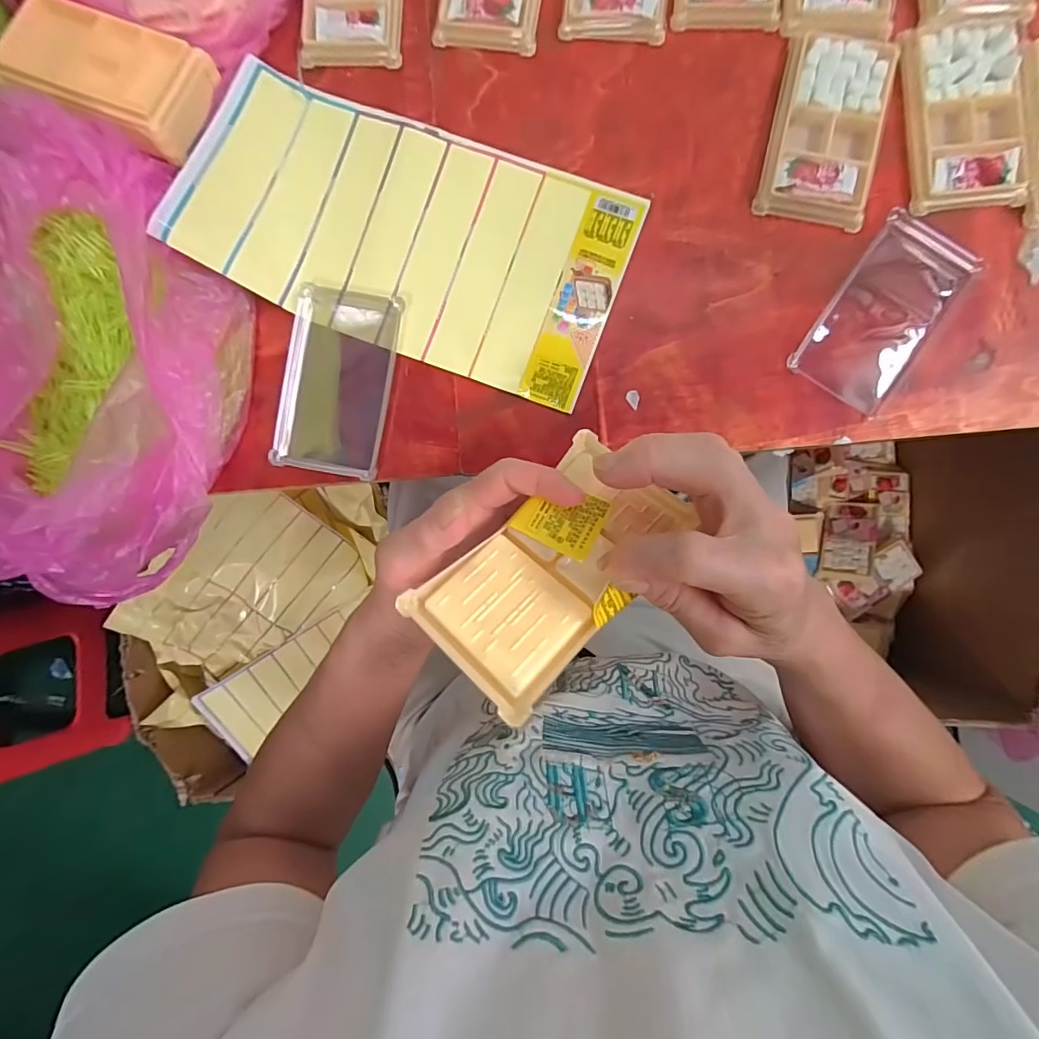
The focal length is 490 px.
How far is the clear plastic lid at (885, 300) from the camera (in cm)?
36.6
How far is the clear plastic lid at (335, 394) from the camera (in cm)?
38.7
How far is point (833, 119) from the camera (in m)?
0.361
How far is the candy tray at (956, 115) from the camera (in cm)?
36.0
